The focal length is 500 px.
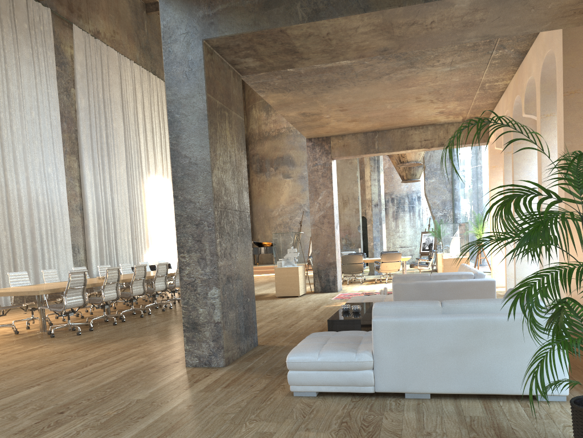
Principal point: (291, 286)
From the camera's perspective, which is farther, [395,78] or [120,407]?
[395,78]

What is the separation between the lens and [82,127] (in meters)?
16.2

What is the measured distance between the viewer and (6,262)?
42.8 feet

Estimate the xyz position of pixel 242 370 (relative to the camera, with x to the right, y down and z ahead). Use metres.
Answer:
(-0.48, 0.83, 4.98)

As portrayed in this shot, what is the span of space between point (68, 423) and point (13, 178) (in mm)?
11973

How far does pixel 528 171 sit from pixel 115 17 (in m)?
16.6

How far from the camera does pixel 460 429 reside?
312 cm

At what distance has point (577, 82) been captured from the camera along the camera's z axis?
18.7 feet

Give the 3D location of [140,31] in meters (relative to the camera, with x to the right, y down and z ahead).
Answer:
(-6.13, -10.32, 20.28)

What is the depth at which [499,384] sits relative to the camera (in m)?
3.62

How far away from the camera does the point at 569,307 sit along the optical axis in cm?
255

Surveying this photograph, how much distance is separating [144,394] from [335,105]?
23.5 ft

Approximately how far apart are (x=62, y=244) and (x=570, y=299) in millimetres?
15179

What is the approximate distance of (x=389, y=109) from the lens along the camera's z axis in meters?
10.1

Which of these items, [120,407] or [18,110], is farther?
[18,110]

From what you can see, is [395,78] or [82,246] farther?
[82,246]

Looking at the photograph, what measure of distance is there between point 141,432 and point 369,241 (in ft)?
51.6

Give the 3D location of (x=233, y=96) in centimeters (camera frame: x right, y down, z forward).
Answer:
(-66, -216, 570)

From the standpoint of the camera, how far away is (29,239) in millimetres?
13896

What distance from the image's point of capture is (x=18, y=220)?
13495 mm

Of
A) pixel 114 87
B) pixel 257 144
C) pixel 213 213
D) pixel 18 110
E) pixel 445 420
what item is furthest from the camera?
pixel 257 144

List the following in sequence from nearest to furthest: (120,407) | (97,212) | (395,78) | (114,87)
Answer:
(120,407) < (395,78) < (97,212) < (114,87)

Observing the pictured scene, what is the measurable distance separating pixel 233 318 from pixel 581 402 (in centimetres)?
352
